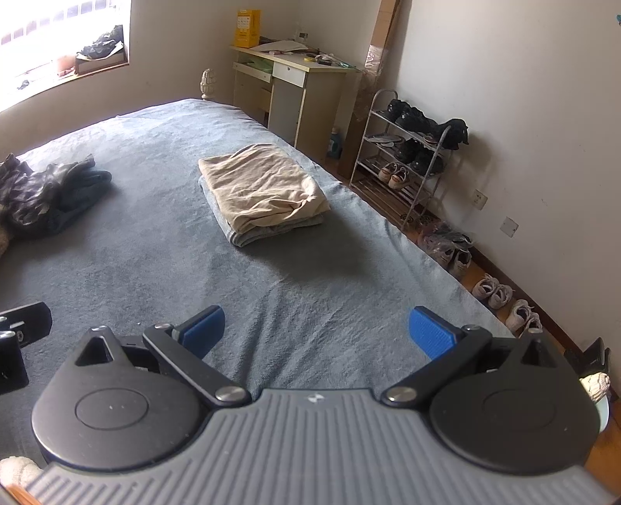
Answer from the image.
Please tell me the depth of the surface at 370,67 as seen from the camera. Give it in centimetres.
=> ~137.2 centimetres.
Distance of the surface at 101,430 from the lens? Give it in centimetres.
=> ~3.4 centimetres.
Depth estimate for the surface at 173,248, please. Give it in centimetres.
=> ~51.3 centimetres.
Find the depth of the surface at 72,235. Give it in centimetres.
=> ~48.8 centimetres.
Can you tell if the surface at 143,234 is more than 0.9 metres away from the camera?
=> No.
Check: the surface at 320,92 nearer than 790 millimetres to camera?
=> No.
